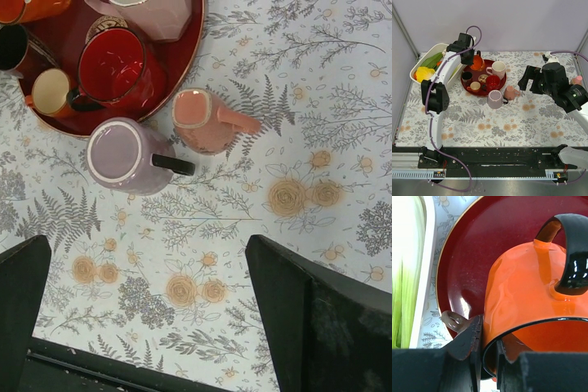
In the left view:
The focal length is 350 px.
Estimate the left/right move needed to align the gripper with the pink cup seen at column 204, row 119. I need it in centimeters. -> Best guess: 6 centimeters right.
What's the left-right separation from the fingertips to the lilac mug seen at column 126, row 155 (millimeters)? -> Estimate: 24 millimeters left.
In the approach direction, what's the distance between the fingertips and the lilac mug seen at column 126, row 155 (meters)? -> 0.21 meters or so.
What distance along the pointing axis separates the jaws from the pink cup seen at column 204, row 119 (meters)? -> 0.21 meters ahead.
